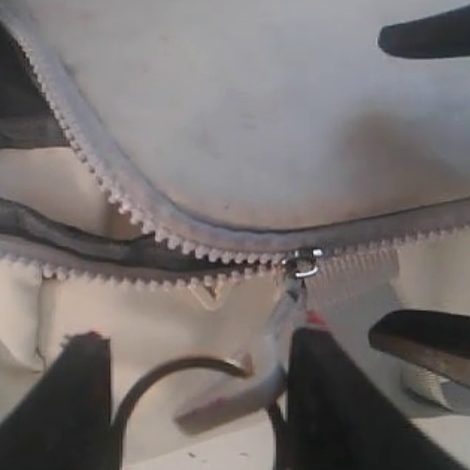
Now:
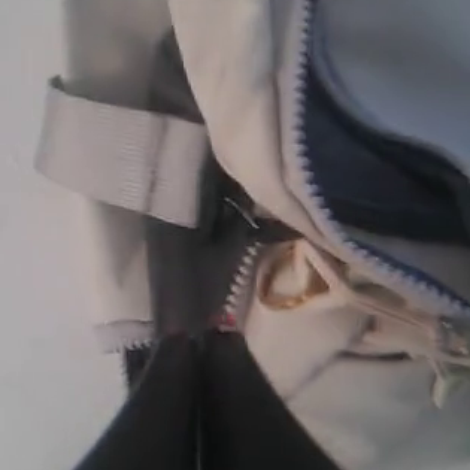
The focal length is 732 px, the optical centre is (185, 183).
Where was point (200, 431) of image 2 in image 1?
on the gripper
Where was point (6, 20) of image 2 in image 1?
out of view
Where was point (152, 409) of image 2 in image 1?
on the gripper
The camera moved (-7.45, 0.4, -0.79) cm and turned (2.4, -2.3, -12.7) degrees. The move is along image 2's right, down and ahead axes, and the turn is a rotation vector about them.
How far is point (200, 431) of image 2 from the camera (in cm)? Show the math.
Match in image 1: it moves with the camera, so can't triangulate
Depth by eye ~ 9.7 cm
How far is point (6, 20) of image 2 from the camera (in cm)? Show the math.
Match in image 1: out of view, so can't triangulate
Depth by eye ~ 33.0 cm
